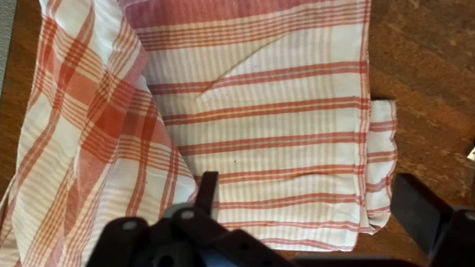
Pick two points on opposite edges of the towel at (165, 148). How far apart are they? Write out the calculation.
Real size ≈ 31.6 cm
Endpoints: (18, 148), (395, 148)
Size in the image = 395 - 18 = 377 px
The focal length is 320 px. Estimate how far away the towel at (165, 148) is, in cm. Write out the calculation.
Distance = focal length · real size / size in the image = 320 · 31.6 / 377 = 26.8 cm
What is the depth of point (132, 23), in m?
0.260
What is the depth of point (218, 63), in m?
0.271
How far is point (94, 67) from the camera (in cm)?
24.4
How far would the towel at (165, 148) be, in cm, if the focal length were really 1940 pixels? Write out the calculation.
Distance = focal length · real size / size in the image = 1940 · 31.6 / 377 = 162.6 cm
